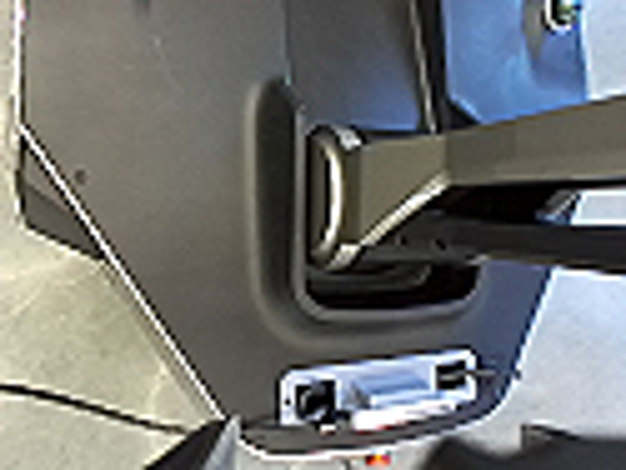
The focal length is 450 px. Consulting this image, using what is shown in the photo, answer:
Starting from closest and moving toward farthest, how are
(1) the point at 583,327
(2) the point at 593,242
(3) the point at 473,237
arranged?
(2) the point at 593,242 → (3) the point at 473,237 → (1) the point at 583,327

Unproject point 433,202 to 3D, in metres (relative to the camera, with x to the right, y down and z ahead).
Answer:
(0.084, -0.023, 0.322)

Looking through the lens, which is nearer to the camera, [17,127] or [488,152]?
[488,152]

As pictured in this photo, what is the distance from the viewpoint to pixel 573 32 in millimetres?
590

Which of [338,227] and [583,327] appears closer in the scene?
[338,227]

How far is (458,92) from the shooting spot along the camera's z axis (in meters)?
0.522

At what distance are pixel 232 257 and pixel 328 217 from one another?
96 millimetres

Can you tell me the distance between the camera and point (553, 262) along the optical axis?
261 millimetres

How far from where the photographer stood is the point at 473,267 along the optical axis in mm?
484

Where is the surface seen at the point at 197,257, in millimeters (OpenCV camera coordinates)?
(-99, 19, 388)

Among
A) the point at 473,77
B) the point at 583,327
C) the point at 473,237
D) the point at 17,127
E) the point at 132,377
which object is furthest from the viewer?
the point at 583,327

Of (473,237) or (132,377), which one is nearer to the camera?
(473,237)

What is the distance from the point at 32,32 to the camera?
0.358 m

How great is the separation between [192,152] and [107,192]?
0.256 feet

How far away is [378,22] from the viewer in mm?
526

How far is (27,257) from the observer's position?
63.4 centimetres

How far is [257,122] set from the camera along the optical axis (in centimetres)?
41.0

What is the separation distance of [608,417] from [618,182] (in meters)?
1.099

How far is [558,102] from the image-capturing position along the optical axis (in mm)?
580

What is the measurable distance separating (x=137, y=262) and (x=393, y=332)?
254mm

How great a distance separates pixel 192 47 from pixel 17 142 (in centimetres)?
16.6

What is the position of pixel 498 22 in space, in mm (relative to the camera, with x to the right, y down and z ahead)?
(222, -256, 551)
